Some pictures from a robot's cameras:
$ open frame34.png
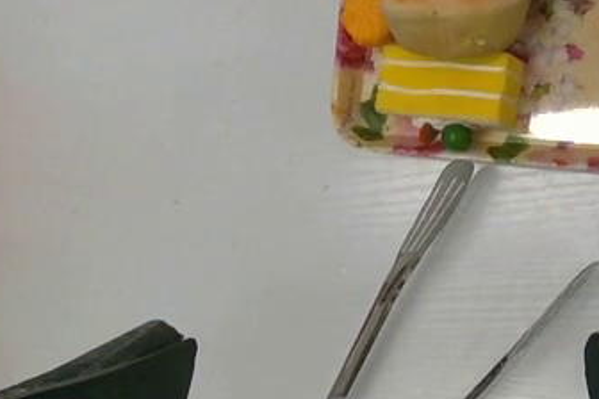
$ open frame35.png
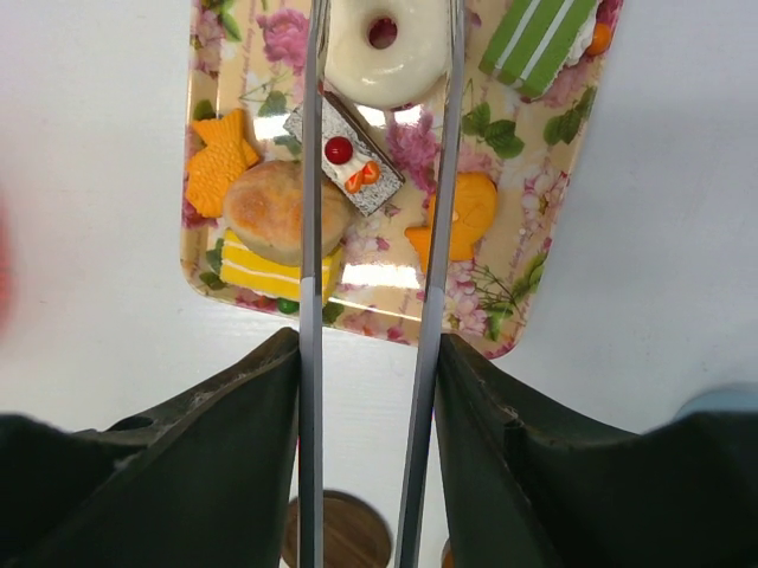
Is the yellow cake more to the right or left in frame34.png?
Right.
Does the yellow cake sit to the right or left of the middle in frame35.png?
Left.
